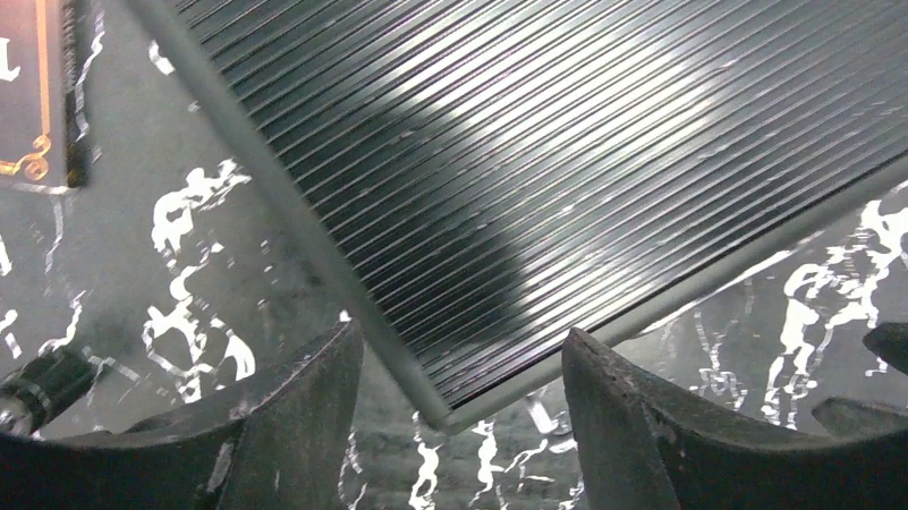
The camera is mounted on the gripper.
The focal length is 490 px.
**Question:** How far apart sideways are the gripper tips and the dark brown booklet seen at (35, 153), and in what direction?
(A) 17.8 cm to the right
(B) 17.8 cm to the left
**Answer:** (B) 17.8 cm to the left

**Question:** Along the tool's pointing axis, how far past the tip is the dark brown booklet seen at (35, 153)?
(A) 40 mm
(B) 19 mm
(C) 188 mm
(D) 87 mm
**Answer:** (D) 87 mm

